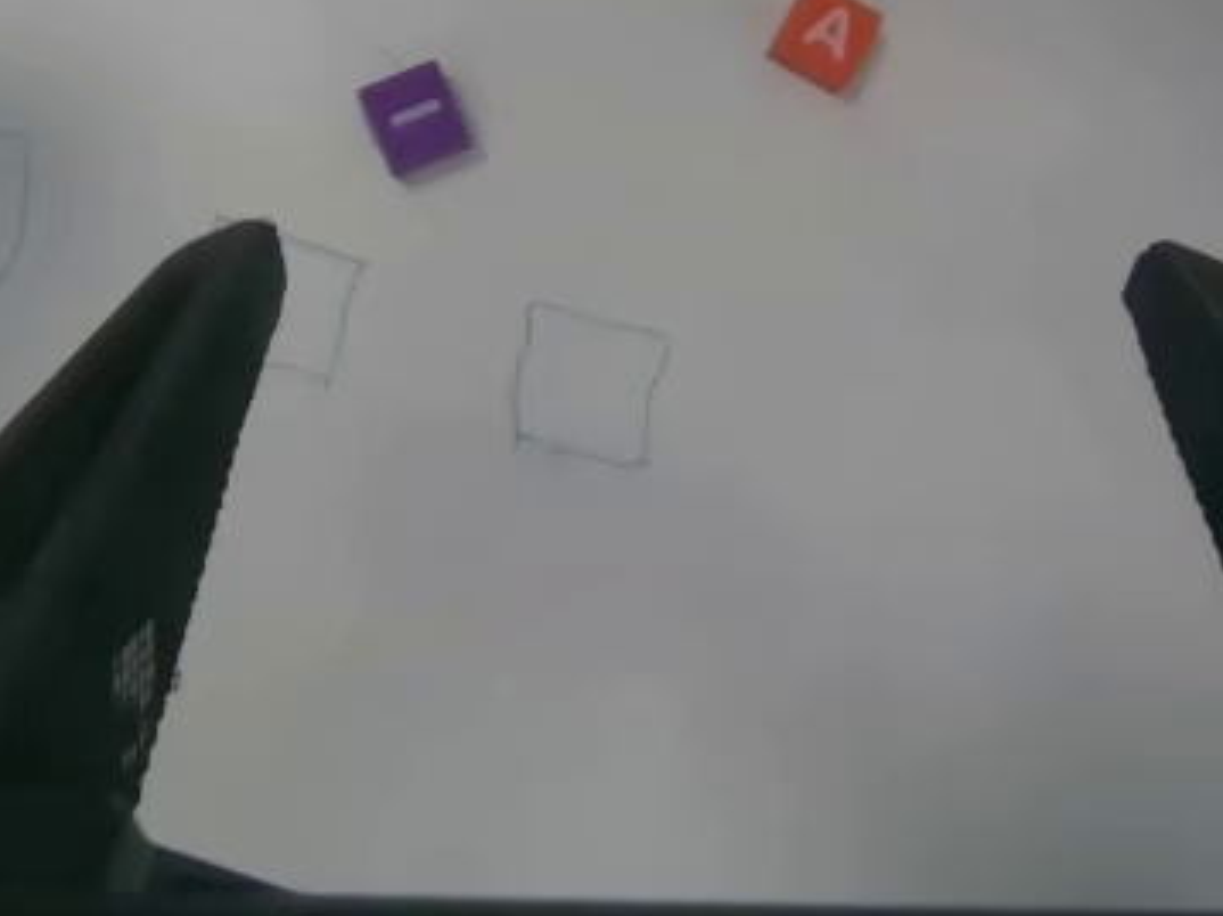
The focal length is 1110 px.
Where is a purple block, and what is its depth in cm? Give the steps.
Position in the image: (415, 117)
Opposite edges: (397, 77), (434, 161)
Size in the image = √((434 − 397)² + (161 − 77)²) = 92 px
True size ≈ 3.1 cm
Depth = focal length × true size / size in the image = 1110 × 3.1 / 92 = 37.4 cm
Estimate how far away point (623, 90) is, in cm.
39.7
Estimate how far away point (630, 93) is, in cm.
39.7
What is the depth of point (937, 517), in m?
0.40
